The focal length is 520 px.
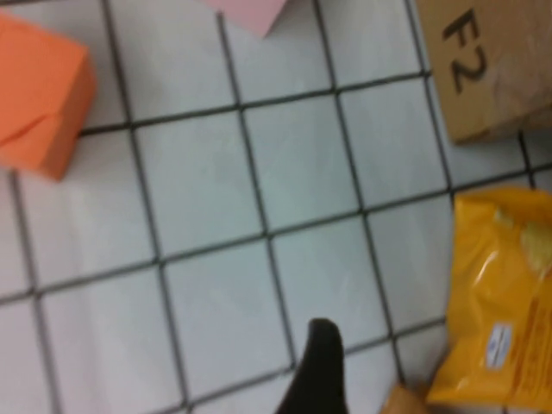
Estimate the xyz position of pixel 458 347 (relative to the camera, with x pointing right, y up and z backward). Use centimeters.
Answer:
(6.8, -4.7, -19.5)

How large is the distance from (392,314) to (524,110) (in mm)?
88

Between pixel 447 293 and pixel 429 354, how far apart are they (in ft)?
0.08

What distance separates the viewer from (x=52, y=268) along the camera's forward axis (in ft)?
0.59

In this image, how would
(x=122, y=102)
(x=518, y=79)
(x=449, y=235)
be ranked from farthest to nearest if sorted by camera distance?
1. (x=449, y=235)
2. (x=122, y=102)
3. (x=518, y=79)

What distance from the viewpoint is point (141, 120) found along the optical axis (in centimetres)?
19.3

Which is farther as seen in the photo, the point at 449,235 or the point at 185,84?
the point at 449,235

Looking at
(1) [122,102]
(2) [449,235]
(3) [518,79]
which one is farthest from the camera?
(2) [449,235]

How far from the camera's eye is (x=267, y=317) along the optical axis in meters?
0.20

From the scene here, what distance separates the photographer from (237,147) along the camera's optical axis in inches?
7.88

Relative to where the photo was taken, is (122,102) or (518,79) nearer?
(518,79)

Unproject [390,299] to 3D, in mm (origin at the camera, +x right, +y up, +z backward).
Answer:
(46, -32, -208)

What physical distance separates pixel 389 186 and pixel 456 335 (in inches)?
2.49

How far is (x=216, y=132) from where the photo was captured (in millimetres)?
199

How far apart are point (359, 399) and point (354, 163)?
0.09m

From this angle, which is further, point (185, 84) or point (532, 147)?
point (532, 147)

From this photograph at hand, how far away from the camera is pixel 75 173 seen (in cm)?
18.5

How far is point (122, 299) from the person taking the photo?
0.18 meters

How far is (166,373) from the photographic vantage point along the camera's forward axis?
0.18 m

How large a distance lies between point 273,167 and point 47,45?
88 millimetres

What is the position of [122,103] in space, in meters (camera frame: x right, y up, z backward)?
(-0.055, 0.042, -0.192)

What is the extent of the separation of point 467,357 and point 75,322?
5.46 inches

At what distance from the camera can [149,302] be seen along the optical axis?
0.18 metres
